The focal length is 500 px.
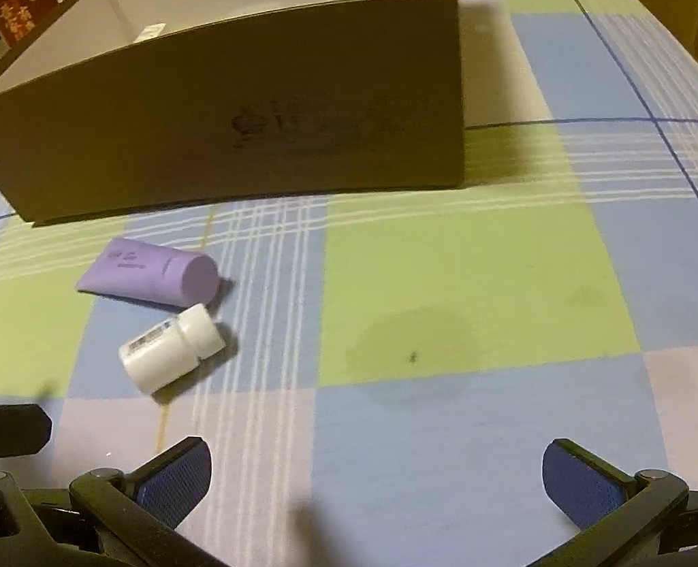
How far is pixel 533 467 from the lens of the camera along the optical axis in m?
0.179

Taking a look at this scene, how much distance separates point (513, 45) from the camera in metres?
0.371

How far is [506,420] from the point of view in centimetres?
19.6

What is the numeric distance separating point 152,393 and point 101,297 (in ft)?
0.284

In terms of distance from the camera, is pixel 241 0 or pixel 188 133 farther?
pixel 241 0

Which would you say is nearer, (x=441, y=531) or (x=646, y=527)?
(x=646, y=527)

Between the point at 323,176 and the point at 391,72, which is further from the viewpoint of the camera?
the point at 323,176

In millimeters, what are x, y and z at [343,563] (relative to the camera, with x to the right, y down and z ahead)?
(-3, 105, 170)

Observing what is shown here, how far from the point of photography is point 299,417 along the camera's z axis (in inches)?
8.50

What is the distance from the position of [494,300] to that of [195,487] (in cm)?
16.8

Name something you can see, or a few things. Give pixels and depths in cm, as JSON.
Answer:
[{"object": "box", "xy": [242, 122], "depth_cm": 26.0}, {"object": "tube", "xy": [150, 278], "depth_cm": 25.3}, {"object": "bottle", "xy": [171, 348], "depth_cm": 22.6}]

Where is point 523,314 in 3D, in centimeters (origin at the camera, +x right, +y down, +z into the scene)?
(8.1, 1.4, 22.7)

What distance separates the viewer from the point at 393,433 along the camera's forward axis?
0.202m

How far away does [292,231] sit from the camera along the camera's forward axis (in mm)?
288

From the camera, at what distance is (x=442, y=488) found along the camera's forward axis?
0.597ft

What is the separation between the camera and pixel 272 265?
0.276 m

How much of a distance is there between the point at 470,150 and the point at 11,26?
2.057ft

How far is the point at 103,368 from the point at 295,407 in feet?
0.387
